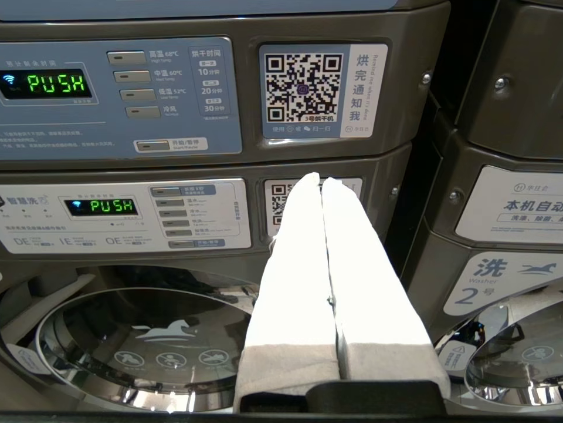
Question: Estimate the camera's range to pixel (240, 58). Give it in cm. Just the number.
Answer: 28.9

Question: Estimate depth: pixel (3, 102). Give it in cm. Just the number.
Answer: 30.8

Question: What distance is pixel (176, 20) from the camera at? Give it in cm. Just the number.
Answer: 26.8

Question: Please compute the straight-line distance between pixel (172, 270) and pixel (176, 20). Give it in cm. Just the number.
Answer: 32.7

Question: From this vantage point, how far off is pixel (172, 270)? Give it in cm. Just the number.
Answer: 50.8

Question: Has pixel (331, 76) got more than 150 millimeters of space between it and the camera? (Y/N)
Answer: Y

